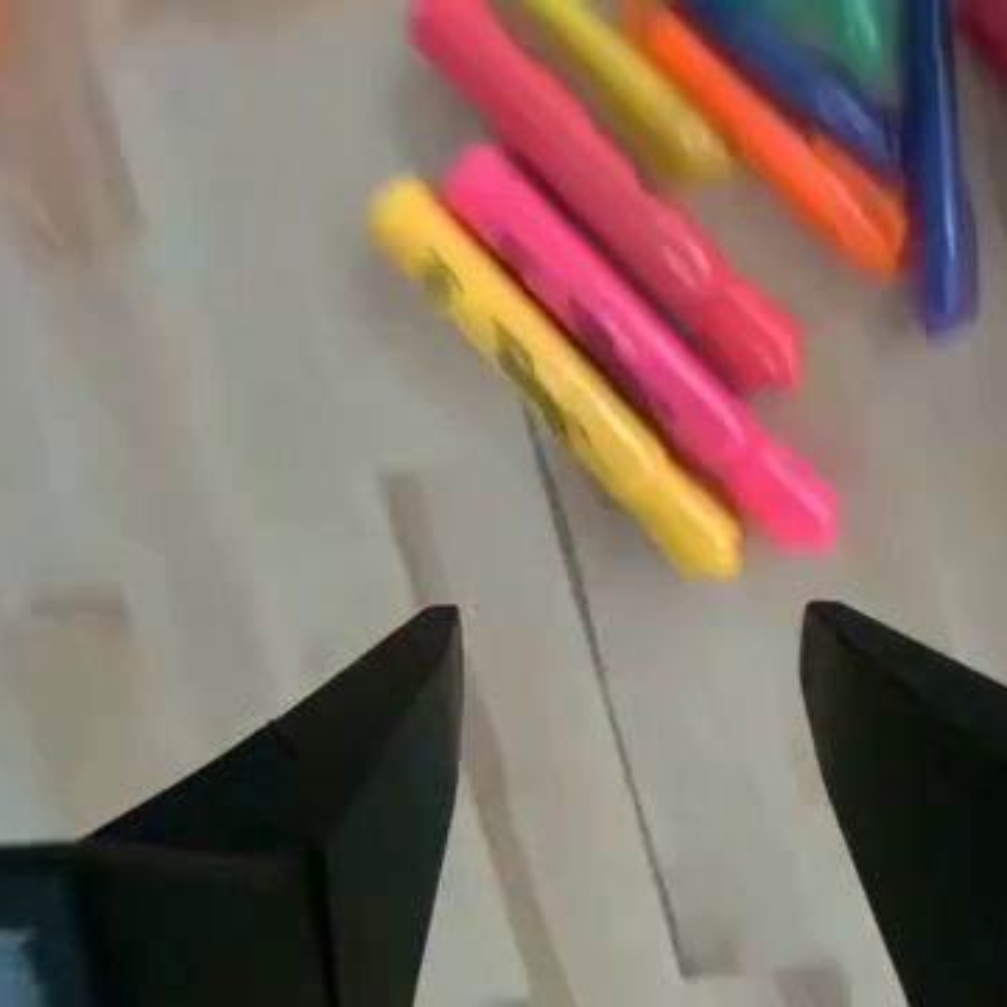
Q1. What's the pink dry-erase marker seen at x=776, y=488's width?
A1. About 0.017 m.

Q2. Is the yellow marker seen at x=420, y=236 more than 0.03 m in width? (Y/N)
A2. N.

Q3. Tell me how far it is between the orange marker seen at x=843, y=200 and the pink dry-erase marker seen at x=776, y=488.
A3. About 0.066 m.

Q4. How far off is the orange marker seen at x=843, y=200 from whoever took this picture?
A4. About 0.201 m.

